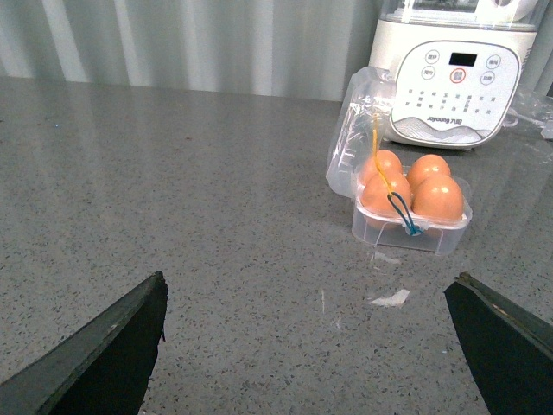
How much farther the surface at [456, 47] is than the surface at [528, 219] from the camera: six centimetres.
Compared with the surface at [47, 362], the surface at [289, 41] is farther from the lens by sixty-four centimetres.
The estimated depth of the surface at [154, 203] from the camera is thirty-six centimetres.
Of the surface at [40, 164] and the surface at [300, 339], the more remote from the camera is the surface at [40, 164].
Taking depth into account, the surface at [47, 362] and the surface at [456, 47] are fifty-one centimetres apart.
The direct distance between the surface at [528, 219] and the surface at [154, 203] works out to forty centimetres.
